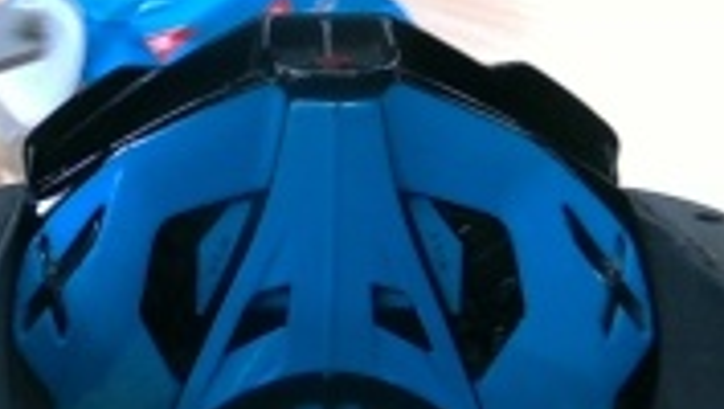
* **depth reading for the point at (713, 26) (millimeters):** 396
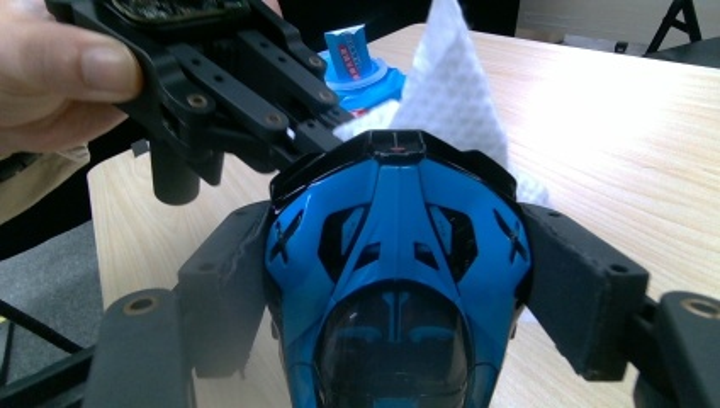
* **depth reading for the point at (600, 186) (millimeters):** 287
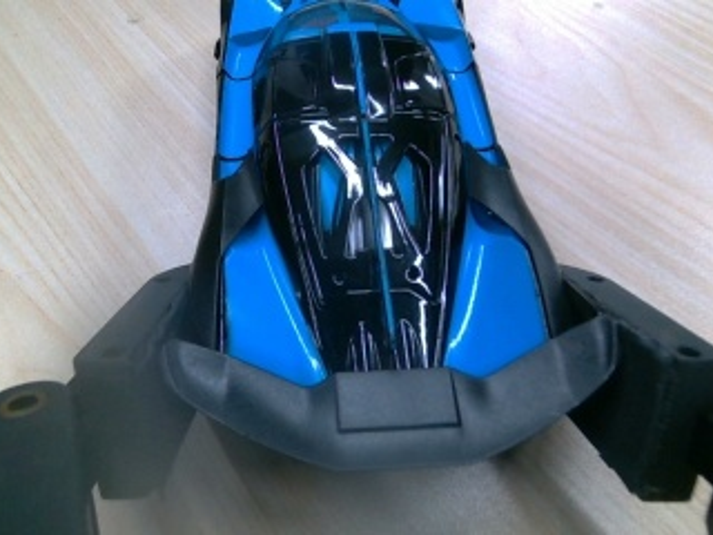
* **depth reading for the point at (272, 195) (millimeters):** 92
